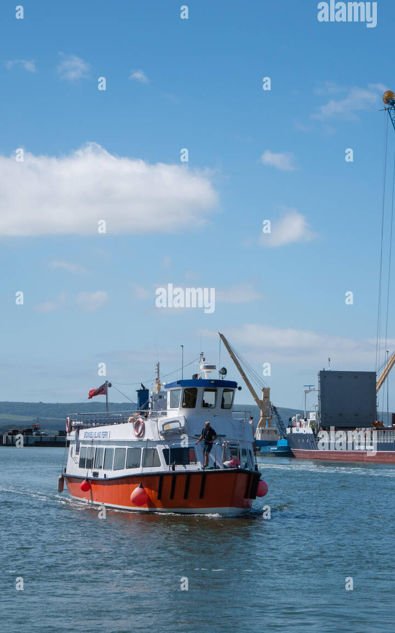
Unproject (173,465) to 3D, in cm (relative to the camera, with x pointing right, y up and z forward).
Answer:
(-112, -708, 3413)

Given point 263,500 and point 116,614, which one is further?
point 263,500

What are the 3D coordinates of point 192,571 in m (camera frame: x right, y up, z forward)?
(-0.19, -8.63, 24.39)

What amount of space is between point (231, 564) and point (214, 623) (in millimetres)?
7637

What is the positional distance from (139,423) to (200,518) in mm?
5695

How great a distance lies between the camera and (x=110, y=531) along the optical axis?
32.7 metres

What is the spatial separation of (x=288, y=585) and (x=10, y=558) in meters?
10.6

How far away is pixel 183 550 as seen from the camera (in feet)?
90.9

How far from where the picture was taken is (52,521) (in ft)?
123

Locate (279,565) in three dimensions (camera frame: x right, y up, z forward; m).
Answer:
(2.94, -8.89, 25.78)

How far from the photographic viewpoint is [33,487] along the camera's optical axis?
59867mm

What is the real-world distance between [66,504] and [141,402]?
8.84 metres

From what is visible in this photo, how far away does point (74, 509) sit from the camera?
42163mm

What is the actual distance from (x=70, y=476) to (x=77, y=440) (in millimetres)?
2551

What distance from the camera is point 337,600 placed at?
20.6 m

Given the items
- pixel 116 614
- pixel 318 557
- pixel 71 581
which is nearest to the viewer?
pixel 116 614

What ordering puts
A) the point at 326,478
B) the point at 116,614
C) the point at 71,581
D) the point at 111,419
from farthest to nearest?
the point at 326,478 > the point at 111,419 > the point at 71,581 > the point at 116,614

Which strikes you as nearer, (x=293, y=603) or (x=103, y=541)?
(x=293, y=603)

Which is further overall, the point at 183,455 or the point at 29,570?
the point at 183,455

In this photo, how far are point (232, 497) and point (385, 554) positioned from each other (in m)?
7.96

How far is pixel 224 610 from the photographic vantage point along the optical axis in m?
19.4

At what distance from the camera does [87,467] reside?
43323mm

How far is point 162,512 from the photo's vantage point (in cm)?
3481
